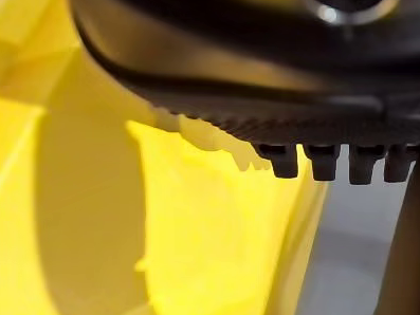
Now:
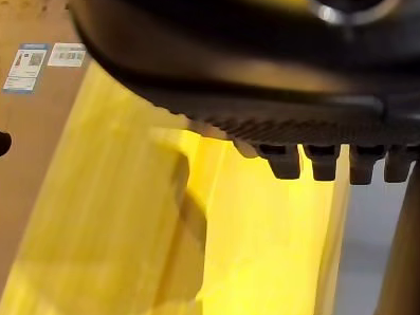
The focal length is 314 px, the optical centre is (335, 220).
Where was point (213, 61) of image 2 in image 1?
on the gripper
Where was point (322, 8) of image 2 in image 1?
moved
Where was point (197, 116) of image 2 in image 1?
on the gripper
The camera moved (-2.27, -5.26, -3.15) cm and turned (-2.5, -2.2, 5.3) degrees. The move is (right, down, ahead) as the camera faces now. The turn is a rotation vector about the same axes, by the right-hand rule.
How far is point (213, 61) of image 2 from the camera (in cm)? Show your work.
Match in image 1: it moves with the camera, so can't triangulate
Depth by eye ≈ 4.5 cm
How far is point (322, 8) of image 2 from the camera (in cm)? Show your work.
Match in image 1: it moved, so can't triangulate
Depth by eye ≈ 4.1 cm
